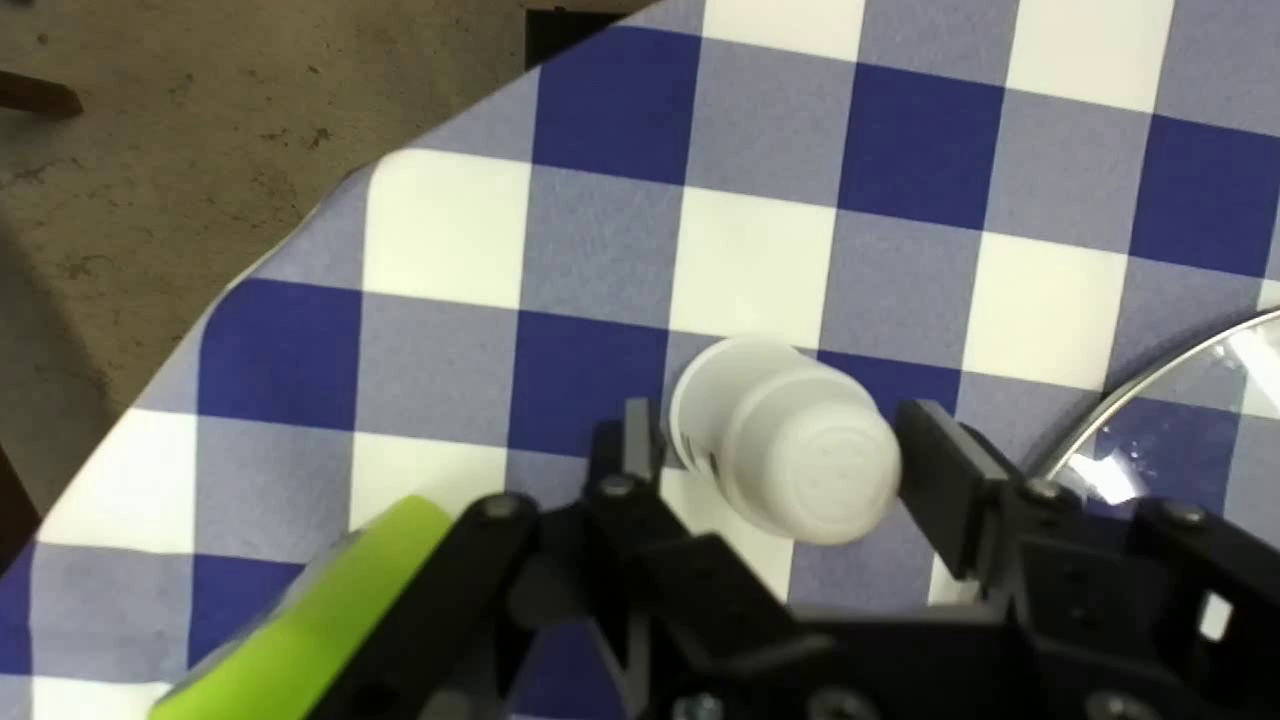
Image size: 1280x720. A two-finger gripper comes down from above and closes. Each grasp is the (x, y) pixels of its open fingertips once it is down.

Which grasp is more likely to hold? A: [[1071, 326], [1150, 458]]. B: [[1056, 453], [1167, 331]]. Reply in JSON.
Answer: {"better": "A", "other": "too_narrow"}

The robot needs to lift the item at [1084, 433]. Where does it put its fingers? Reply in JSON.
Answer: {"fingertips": [[1101, 344], [1147, 416]]}

